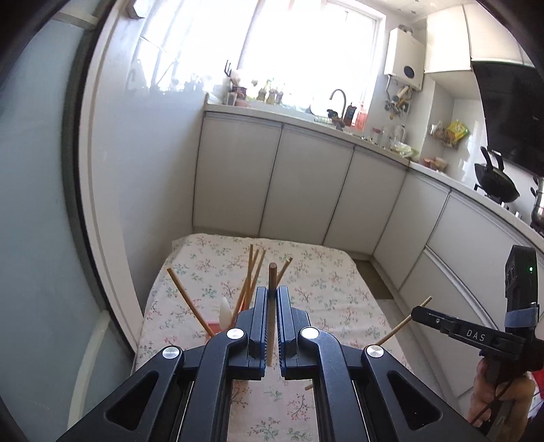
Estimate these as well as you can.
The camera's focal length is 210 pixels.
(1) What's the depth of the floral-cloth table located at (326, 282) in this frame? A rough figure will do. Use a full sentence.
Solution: Judging by eye, the floral-cloth table located at (326, 282) is 62 centimetres from the camera.
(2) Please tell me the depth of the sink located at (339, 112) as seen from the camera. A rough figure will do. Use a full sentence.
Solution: From the lens, the sink located at (339, 112) is about 124 centimetres away.
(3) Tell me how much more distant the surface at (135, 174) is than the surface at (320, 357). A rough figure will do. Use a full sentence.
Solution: The offset in depth of the surface at (135, 174) relative to the surface at (320, 357) is 38 centimetres.
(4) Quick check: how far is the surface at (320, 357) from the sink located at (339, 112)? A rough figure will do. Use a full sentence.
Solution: The distance of the surface at (320, 357) from the sink located at (339, 112) is about 158 centimetres.
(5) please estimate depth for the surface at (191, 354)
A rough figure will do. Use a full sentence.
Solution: From where the picture was taken, the surface at (191, 354) is about 7 centimetres away.
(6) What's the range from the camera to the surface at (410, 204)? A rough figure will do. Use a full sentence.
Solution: The surface at (410, 204) appears at a camera distance of 103 centimetres.
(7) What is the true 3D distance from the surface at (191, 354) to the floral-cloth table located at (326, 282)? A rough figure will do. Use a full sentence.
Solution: Measured point to point, the surface at (191, 354) and the floral-cloth table located at (326, 282) are 59 centimetres apart.
